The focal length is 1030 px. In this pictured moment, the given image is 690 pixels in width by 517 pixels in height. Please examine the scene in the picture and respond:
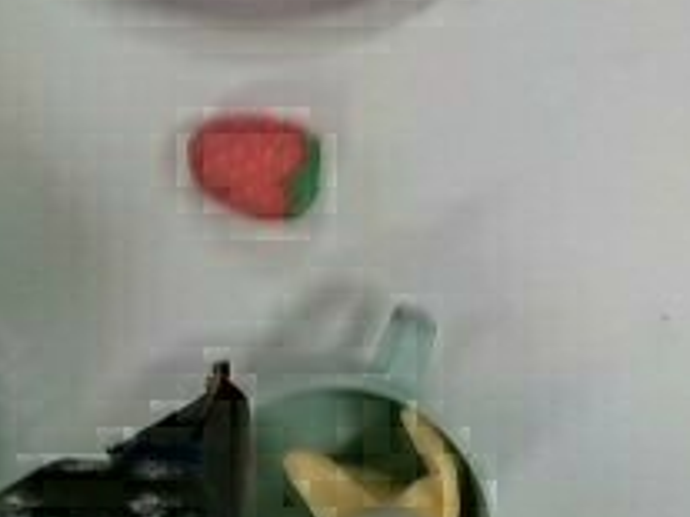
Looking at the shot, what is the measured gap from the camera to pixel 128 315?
434mm

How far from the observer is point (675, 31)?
0.441m

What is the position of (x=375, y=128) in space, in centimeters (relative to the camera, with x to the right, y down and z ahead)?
(1.3, -5.5, 43.6)

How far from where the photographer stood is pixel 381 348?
0.437 metres

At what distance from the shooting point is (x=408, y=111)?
43.7 cm

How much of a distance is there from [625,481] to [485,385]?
0.239 feet

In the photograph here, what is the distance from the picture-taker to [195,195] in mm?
432

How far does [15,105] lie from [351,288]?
0.531 ft

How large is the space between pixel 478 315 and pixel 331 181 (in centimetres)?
8.4

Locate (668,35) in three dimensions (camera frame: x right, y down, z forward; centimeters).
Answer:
(13.6, -9.4, 44.1)

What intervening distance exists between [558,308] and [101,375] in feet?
0.645

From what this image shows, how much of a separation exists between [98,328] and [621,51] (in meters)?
0.251

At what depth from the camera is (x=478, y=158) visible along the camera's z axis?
1.440 feet

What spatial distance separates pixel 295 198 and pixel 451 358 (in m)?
0.095

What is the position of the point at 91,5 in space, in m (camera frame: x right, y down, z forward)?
(-0.107, -0.107, 0.426)

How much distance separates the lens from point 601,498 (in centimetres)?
45.1

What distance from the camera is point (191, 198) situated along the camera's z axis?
1.417 ft

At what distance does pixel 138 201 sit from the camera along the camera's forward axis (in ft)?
1.415
